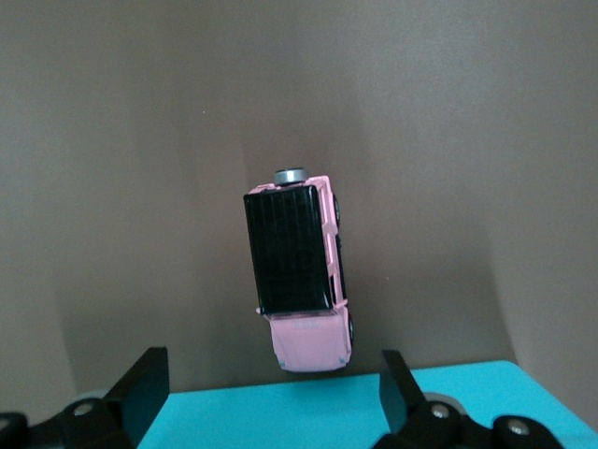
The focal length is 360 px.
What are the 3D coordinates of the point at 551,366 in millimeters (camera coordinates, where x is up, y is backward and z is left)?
(-89, -226, -158)

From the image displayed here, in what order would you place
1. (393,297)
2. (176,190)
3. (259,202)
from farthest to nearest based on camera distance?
(176,190), (393,297), (259,202)

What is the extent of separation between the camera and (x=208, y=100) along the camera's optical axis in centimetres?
25.4

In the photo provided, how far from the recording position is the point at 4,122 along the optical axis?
286 mm

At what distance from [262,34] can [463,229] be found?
0.19 m

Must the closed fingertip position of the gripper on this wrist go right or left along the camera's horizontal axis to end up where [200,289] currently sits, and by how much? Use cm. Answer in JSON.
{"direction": "left", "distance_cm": 6.4}

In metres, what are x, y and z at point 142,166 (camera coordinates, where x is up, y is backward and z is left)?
(0.044, -0.268, 0.118)

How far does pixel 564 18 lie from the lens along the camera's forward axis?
210 mm

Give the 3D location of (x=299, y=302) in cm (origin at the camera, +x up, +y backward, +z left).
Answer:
(-4.0, -19.1, 0.1)

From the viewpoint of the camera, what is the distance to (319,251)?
186mm

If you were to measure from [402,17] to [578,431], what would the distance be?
247 millimetres

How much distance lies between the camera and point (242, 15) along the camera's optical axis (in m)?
0.24

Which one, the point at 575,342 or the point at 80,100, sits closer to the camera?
the point at 575,342

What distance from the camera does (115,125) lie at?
0.881 feet

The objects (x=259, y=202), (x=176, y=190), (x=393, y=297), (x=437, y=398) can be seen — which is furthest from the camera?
(x=176, y=190)

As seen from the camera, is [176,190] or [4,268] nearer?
[176,190]

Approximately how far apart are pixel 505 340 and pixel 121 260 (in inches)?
10.91

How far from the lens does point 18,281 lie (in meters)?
0.30

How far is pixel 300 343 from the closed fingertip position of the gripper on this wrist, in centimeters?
4.0

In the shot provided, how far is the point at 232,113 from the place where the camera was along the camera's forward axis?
251 millimetres

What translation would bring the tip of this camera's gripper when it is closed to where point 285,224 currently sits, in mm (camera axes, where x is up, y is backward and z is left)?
(61, -24, -3)

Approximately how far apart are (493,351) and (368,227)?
0.11 m

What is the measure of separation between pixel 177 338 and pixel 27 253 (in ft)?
0.48

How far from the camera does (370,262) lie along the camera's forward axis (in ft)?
0.80

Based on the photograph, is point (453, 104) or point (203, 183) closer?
point (453, 104)

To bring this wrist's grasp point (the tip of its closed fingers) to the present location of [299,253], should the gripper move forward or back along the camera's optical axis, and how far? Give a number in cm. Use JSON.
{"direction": "forward", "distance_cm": 2.4}

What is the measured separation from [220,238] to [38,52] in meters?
0.20
